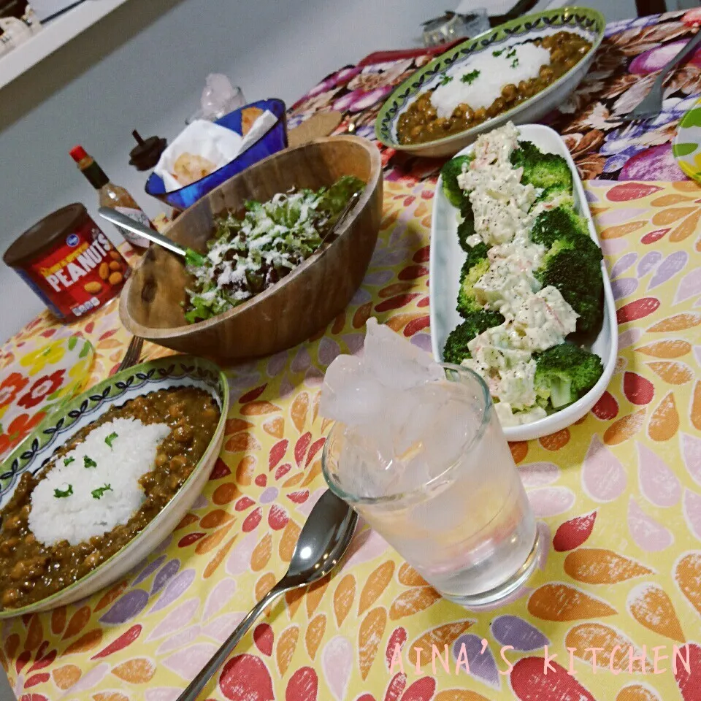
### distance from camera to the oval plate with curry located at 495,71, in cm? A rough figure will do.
~79 cm

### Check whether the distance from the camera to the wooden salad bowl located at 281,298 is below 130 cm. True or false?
true

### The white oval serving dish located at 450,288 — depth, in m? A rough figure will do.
~0.64 m

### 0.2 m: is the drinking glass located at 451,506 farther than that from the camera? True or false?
true

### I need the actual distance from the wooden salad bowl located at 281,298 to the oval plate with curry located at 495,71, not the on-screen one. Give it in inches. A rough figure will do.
~13 in

